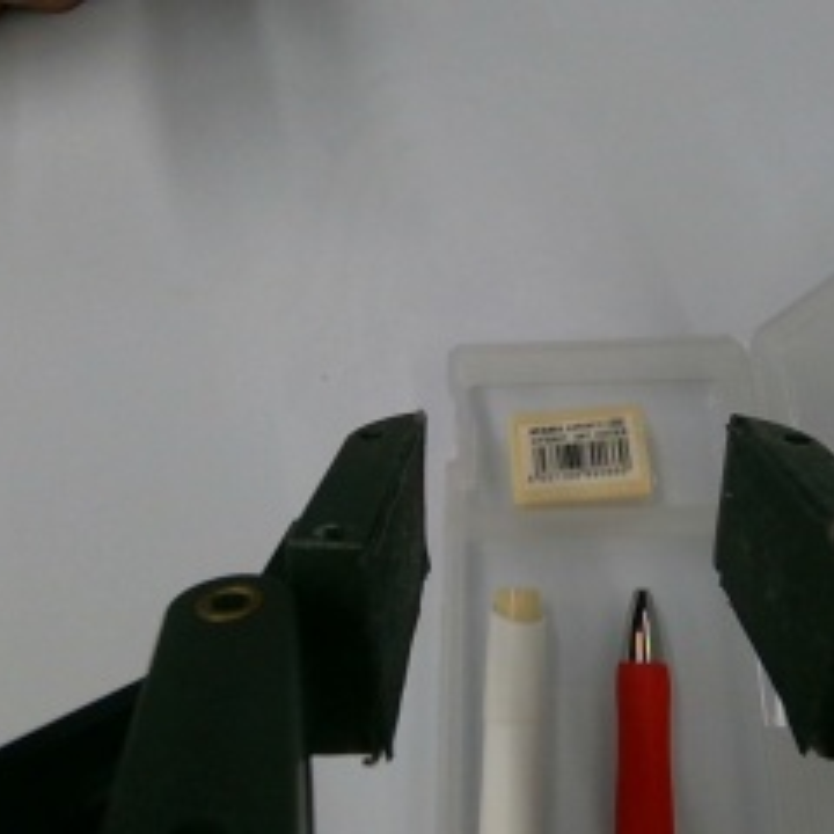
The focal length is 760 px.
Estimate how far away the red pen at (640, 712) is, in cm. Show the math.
Real span ~ 1.1 cm
Edges: (616, 712), (672, 712)
Apparent span = 672 - 616 = 56 px
Depth = focal length * real span / apparent span = 760 * 1.1 / 56 = 14.9 cm
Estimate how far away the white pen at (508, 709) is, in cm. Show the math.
Real span ~ 1.4 cm
Edges: (483, 709), (546, 711)
Apparent span = sqrt((546 - 483)**2 + (711 - 709)**2) = 63 px
Depth = focal length * real span / apparent span = 760 * 1.4 / 63 = 16.9 cm
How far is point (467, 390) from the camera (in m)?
0.201
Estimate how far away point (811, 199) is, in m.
0.217
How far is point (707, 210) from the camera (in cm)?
21.8
